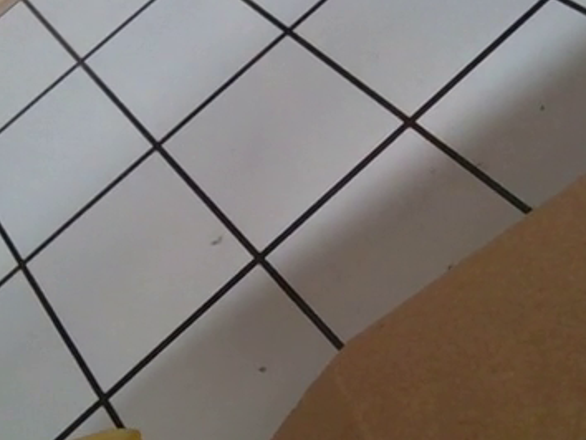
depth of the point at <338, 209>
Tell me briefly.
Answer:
About 31.4 centimetres.
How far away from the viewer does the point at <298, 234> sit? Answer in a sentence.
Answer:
The depth is 31.5 centimetres.
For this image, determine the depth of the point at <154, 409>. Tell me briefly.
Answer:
Estimated at 29.8 centimetres.
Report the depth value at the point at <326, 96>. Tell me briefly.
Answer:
Estimated at 34.6 centimetres.
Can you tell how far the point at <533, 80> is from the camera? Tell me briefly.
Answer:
Depth: 31.3 centimetres.
